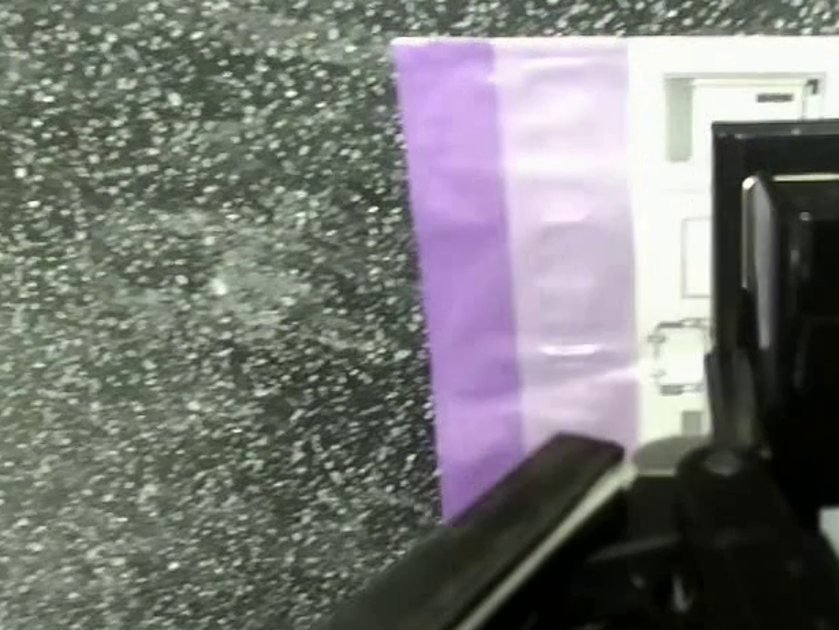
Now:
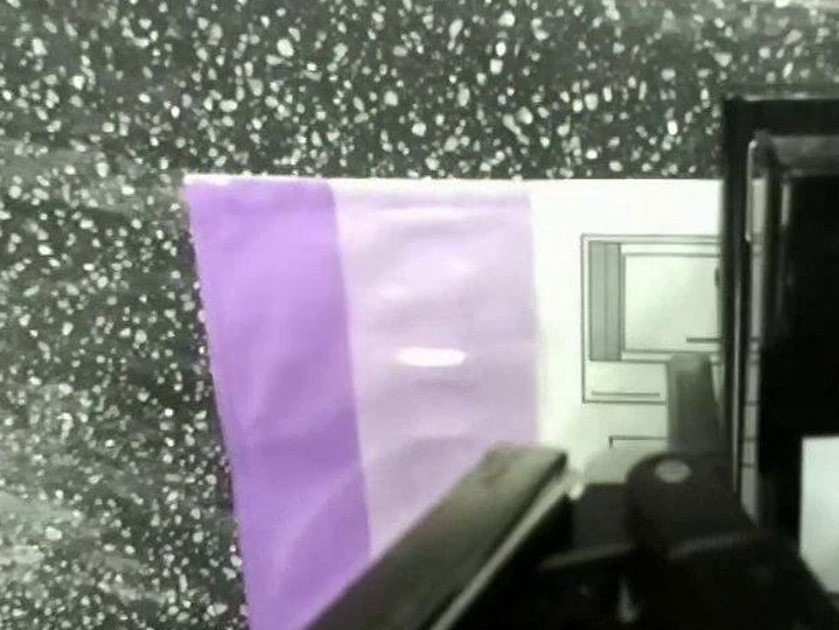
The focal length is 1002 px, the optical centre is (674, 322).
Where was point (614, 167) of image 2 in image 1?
[687, 22]
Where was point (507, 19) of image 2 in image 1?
out of view
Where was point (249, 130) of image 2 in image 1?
[436, 3]
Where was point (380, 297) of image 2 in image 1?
[524, 123]
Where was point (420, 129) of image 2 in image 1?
out of view
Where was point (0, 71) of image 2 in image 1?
out of view
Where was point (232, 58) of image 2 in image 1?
out of view
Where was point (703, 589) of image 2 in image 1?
on the gripper
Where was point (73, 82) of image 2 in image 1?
out of view
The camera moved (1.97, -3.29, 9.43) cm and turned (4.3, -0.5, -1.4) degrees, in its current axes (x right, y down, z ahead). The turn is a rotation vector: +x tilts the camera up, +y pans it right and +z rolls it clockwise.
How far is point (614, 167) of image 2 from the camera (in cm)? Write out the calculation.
Match in image 1: (687, 22)
Lens distortion: small
With the camera's turn undone = (687, 22) rotated by (-4.3, 0.5, 1.4) degrees = (702, 103)
Parallax in x = 702 - 614 = 88 px
Pixels from centre = 702 - 674 = 28 px
Depth = (focal length · move right - pixels from centre · move ahead) / parallax = (1002 · 1.97 - 28 · 9.43) / 88 = (1973.94 - 264.04) / 88 = 1709.9 / 88 = 19.4 cm
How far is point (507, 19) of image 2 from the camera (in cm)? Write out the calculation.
Match in image 1: out of view, so can't triangulate
Depth by eye ≈ 18.6 cm
